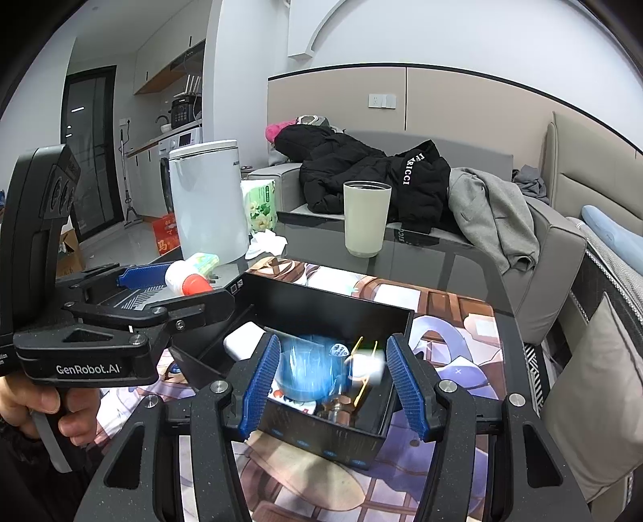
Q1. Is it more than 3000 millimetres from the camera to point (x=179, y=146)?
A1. no

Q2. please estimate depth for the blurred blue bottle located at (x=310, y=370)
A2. roughly 196 millimetres

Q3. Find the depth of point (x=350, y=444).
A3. roughly 122 millimetres

